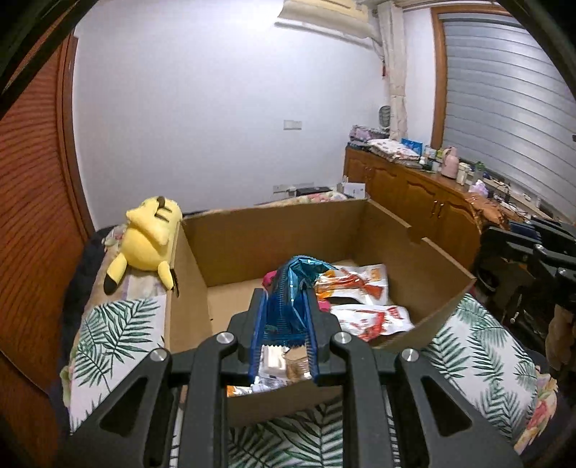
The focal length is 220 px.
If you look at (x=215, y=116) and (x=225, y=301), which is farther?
(x=215, y=116)

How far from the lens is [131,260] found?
2.111ft

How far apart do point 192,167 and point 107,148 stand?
0.81 m

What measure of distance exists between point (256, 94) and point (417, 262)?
1802 millimetres

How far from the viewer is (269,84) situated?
1.51 metres

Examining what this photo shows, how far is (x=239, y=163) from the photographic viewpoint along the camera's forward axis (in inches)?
70.60

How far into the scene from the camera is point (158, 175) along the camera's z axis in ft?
5.14

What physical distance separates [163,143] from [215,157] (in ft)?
1.54

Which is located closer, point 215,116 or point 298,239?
point 298,239

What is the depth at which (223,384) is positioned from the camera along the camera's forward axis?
0.204ft

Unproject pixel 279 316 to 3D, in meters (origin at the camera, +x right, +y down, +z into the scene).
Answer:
(-0.004, 0.038, 0.104)

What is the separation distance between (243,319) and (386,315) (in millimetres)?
244

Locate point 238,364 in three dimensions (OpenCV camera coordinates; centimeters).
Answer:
(-1.7, 4.5, 6.9)

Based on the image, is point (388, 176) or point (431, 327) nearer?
point (431, 327)

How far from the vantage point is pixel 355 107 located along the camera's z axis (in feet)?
6.08

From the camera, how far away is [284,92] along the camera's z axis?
158.6cm

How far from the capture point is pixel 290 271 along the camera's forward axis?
11.4cm

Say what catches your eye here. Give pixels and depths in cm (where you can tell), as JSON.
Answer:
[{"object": "crumpled blue foil packet", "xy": [299, 274], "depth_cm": 11.7}, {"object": "yellow plush toy", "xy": [151, 234], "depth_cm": 66.9}, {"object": "bed cover", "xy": [479, 353]}, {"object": "open cardboard box", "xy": [274, 230], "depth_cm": 32.6}]
